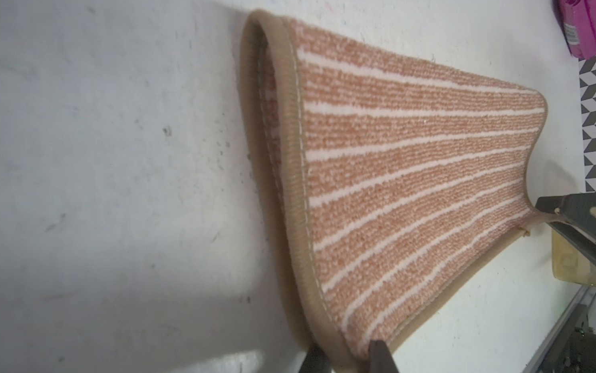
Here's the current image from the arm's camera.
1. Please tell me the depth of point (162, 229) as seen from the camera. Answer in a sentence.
The depth is 0.079 m.
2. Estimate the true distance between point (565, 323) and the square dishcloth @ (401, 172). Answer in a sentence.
It comes to 0.384 m.
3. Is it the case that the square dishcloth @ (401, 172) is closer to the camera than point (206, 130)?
No.
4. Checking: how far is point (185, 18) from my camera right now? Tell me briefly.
Roughly 0.085 m from the viewpoint.
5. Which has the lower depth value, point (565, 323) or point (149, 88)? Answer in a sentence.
Point (149, 88) is the nearer one.
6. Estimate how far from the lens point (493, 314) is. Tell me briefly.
Estimated at 0.208 m.
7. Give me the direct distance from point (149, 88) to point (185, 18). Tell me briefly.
Just about 0.025 m.
